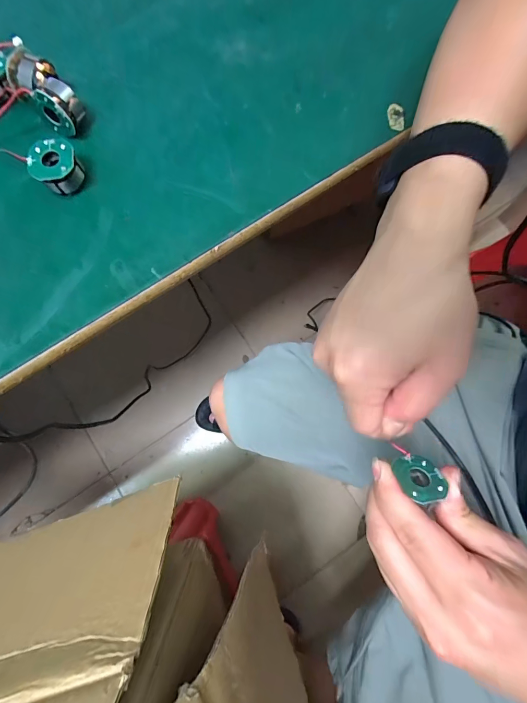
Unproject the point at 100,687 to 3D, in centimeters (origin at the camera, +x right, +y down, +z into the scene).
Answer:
(-9.7, 19.9, 20.7)

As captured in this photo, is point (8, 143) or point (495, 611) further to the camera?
point (8, 143)

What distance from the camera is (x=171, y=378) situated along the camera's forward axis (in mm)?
944

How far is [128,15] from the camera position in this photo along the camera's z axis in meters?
0.28

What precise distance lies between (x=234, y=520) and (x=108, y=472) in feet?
1.22

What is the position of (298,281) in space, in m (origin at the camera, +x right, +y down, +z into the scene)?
(0.103, -0.211, 1.036)

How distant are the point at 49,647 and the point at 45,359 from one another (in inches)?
8.14

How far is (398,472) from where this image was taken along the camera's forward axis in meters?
0.21

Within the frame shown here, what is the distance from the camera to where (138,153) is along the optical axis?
251 millimetres

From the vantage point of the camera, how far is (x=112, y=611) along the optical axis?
26.3 cm

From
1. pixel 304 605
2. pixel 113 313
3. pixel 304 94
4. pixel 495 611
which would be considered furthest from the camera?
pixel 304 605

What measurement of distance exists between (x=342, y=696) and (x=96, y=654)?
0.41 metres

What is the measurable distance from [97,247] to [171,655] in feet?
1.08

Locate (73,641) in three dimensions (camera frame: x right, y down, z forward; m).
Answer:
(-0.135, 0.204, 0.247)

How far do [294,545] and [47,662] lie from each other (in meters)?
0.80

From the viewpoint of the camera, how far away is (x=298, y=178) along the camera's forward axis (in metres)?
0.25

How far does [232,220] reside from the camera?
0.24m

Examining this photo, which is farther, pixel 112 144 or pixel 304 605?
pixel 304 605

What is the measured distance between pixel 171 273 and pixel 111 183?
0.270 ft

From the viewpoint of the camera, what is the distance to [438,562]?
178 millimetres

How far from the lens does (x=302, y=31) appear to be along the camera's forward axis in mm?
274

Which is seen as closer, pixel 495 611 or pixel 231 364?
pixel 495 611

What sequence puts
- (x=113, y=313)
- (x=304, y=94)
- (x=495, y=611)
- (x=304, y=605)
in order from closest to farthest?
(x=495, y=611) < (x=113, y=313) < (x=304, y=94) < (x=304, y=605)
